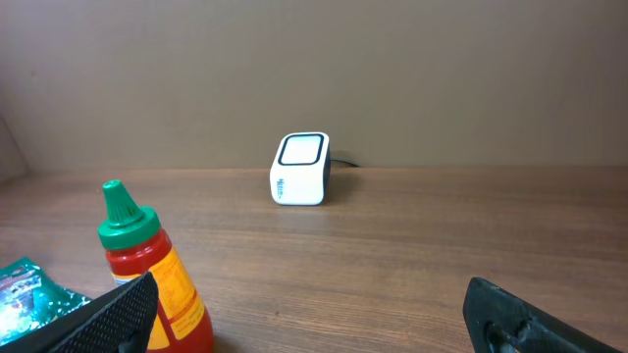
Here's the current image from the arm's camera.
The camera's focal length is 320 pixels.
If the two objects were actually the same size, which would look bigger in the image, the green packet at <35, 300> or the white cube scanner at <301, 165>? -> The green packet.
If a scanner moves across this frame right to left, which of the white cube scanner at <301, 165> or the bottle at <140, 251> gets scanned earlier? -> The white cube scanner.
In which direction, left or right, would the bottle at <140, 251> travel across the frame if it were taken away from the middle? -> Left.
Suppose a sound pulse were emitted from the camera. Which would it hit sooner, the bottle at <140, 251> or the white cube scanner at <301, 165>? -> The bottle.
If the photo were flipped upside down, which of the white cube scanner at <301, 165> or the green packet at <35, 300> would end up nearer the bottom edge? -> The white cube scanner.
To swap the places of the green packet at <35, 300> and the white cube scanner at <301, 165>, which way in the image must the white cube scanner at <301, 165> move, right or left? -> Left.
